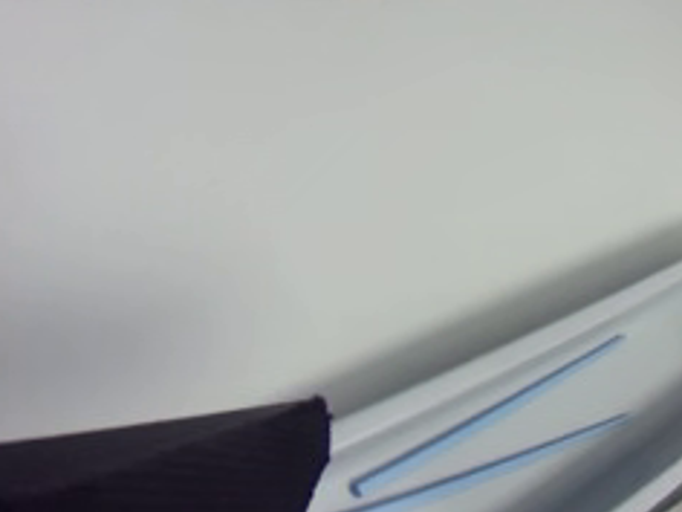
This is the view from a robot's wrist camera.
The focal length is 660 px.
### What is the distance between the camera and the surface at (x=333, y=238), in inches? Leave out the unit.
11.9

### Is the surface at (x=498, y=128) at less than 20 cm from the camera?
no

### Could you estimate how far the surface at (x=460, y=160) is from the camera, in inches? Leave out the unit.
13.6

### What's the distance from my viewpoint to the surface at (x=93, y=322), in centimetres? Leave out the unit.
24.8

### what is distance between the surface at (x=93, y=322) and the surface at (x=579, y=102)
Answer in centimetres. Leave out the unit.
32.4

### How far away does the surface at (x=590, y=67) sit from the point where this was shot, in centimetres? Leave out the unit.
42.4

